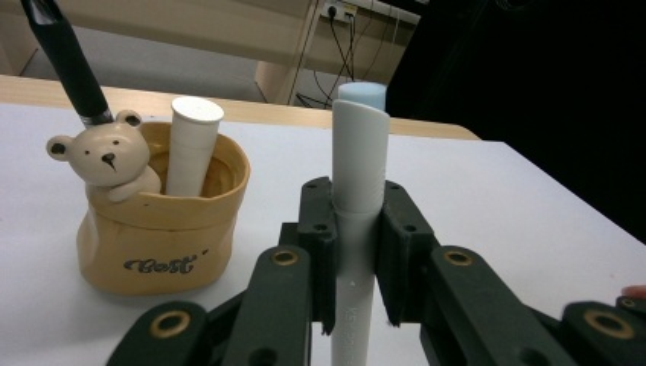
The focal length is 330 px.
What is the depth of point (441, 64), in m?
1.353
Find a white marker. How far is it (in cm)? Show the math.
Location: (198, 115)
Opposite edges: (171, 145), (212, 148)
Size in pixels = √((212 − 171)² + (148 − 145)²) = 41 px
Actual size ≈ 2.1 cm
Depth = focal length × actual size / size in pixels = 330 × 2.1 / 41 = 16.9 cm
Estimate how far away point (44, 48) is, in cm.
11.1
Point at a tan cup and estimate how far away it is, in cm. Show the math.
Location: (156, 240)
Opposite edges: (80, 266), (243, 196)
Size in pixels = √((243 − 80)² + (266 − 196)²) = 177 px
Actual size ≈ 8.9 cm
Depth = focal length × actual size / size in pixels = 330 × 8.9 / 177 = 16.6 cm
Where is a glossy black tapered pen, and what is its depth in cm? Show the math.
Location: (51, 26)
Opposite edges: (54, 67), (81, 53)
Size in pixels = √((81 − 54)² + (67 − 53)²) = 30 px
Actual size ≈ 1.0 cm
Depth = focal length × actual size / size in pixels = 330 × 1.0 / 30 = 11.0 cm
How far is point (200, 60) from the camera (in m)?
2.172
